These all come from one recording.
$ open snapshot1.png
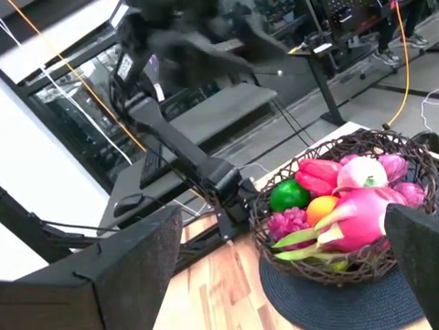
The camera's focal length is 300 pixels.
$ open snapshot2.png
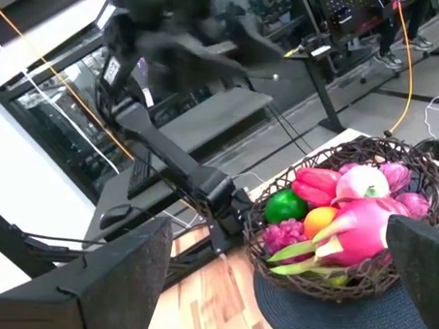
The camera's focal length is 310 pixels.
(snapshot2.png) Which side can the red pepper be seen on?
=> right
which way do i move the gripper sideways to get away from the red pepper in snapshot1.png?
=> left
